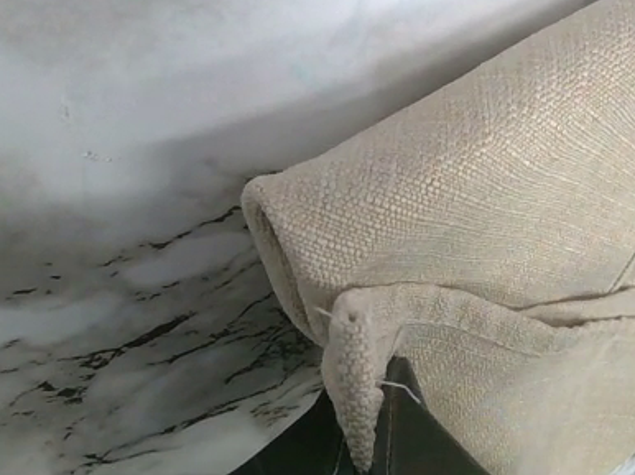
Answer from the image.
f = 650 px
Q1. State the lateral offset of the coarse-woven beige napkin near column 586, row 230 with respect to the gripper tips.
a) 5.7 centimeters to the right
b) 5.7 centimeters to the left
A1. a

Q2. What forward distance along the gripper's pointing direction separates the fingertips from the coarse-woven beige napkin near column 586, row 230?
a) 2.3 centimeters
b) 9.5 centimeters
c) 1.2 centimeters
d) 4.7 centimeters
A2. d

